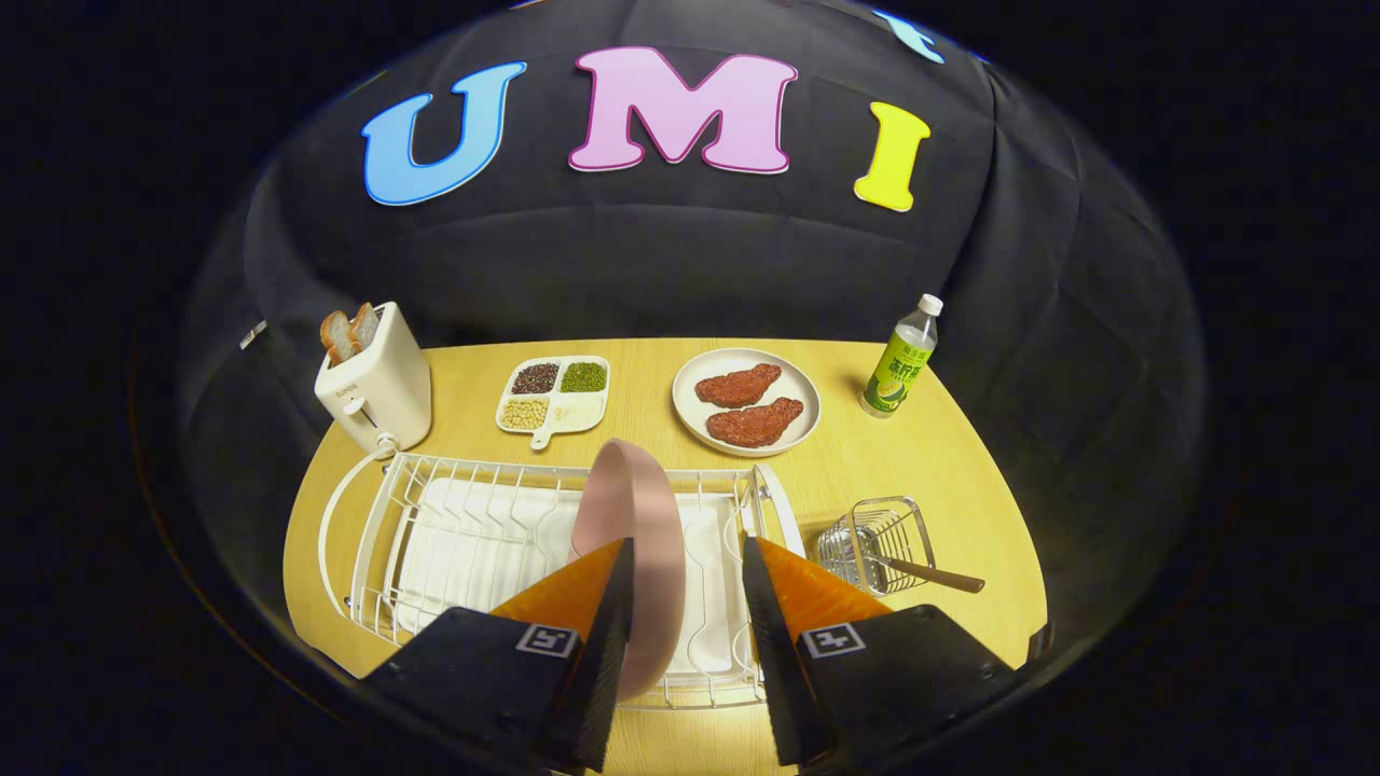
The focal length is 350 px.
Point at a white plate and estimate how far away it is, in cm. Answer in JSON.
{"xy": [730, 359], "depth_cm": 52.2}
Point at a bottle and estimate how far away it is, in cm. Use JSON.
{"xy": [912, 343], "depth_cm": 37.8}
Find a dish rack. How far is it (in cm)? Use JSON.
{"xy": [461, 540], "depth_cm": 28.9}
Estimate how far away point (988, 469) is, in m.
0.402
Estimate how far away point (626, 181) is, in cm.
41.6
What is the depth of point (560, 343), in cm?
56.3
